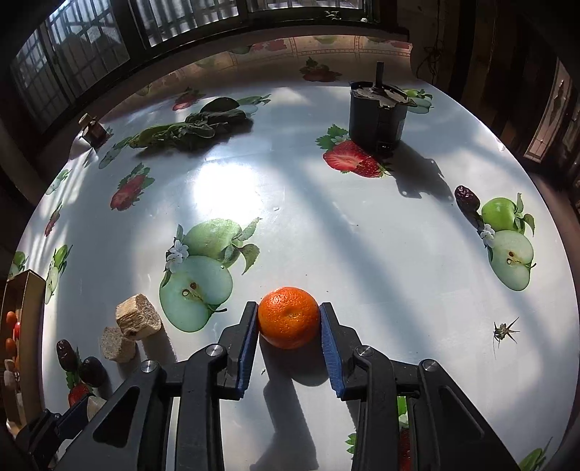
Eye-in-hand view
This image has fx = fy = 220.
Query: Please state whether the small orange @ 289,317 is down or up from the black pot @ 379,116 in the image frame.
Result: Down.
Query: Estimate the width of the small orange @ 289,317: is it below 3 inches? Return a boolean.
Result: True
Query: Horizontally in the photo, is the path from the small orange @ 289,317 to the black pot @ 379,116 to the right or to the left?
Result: Right.
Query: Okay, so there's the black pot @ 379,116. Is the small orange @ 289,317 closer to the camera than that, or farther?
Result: Closer.
